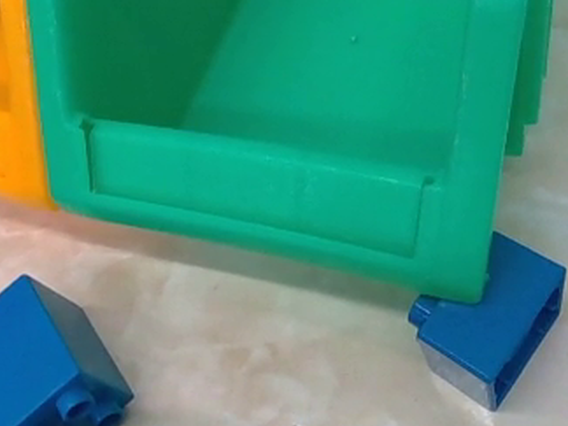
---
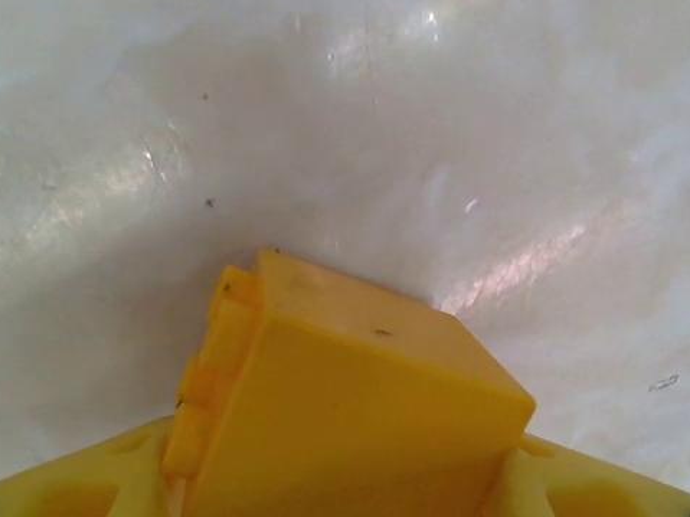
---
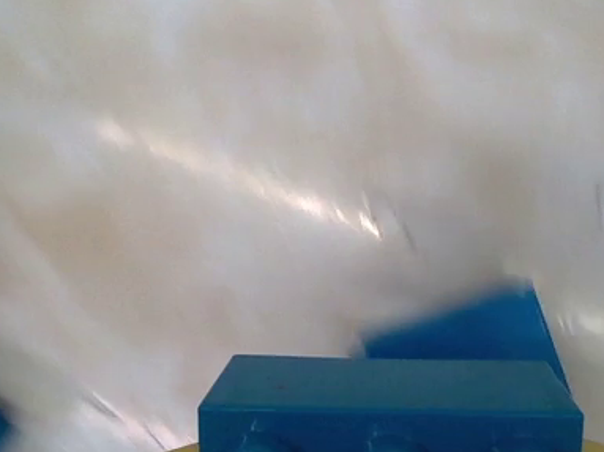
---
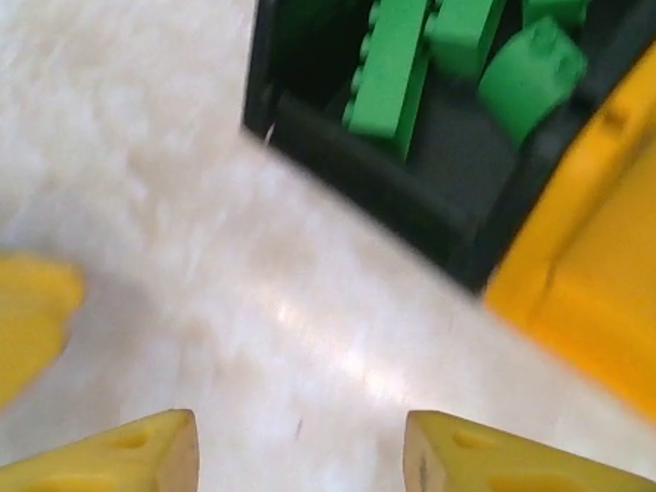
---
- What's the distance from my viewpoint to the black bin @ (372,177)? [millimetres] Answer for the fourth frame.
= 216
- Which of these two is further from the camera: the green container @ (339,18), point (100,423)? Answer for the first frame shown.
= green container @ (339,18)
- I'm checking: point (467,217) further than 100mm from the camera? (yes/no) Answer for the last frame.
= Yes.
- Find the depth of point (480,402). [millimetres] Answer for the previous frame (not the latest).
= 77
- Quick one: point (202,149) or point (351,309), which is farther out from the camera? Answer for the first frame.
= point (351,309)
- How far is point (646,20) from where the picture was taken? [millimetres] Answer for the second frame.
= 101
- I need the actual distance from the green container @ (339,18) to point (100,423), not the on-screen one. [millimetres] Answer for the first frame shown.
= 154
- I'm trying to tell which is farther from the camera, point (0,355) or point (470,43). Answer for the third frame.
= point (0,355)
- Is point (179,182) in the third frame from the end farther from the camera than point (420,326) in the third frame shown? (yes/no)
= No.
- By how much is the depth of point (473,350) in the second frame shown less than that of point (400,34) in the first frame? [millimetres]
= 140
